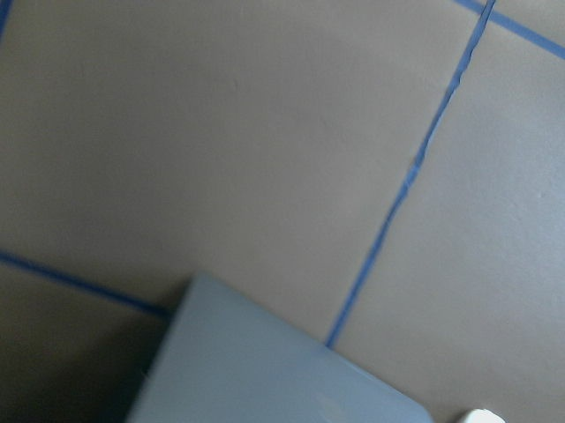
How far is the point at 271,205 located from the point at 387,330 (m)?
0.183
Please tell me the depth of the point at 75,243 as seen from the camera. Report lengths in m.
0.388
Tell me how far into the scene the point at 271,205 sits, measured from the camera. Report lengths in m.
0.401
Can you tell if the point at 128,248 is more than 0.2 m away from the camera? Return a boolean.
true
